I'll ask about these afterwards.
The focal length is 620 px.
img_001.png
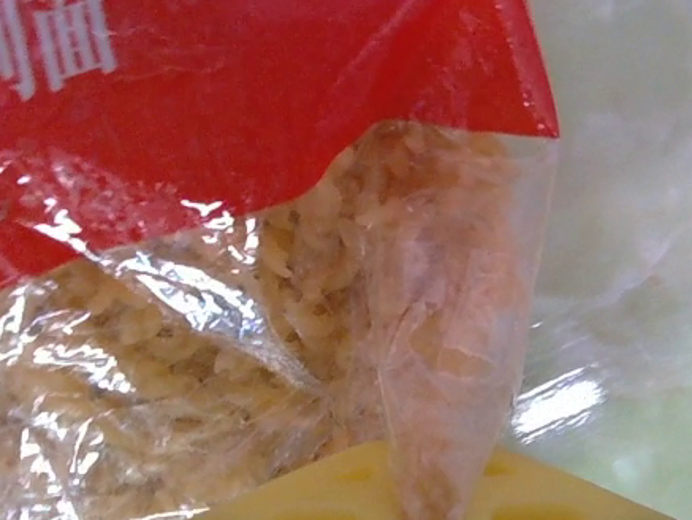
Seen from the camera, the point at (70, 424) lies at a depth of 5.5 in.
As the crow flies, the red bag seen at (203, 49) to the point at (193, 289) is 1.8 in.
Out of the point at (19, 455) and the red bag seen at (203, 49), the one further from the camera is the point at (19, 455).
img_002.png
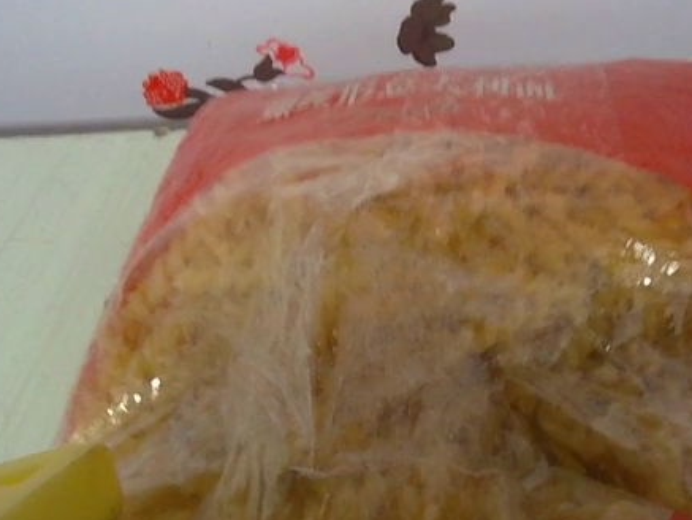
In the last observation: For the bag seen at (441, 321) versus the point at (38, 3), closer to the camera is the bag seen at (441, 321).
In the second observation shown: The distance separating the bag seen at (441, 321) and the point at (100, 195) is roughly 6.3 in.
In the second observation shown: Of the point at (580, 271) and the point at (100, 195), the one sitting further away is the point at (100, 195).
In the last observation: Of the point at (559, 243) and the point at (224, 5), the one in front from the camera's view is the point at (559, 243).
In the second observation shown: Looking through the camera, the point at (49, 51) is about 14.7 in away.
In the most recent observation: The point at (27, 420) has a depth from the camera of 6.6 in.
